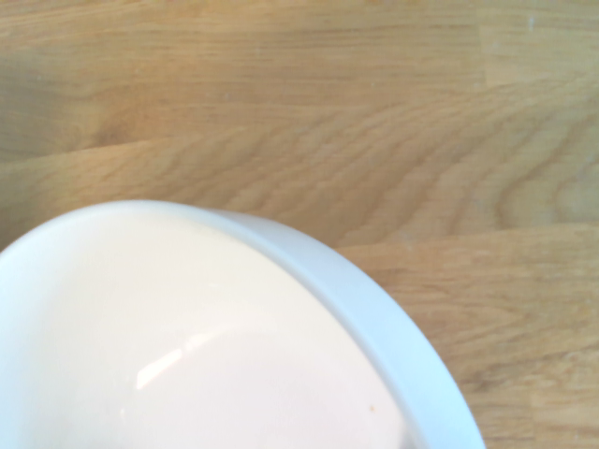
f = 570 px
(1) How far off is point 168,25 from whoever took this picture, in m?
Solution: approx. 0.233 m
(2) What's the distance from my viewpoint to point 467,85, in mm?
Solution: approx. 200 mm
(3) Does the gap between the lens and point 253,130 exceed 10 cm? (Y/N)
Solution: Y
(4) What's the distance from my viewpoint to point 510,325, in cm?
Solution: approx. 18.0 cm
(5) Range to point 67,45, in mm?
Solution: approx. 241 mm
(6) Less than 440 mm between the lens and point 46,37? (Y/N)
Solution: Y
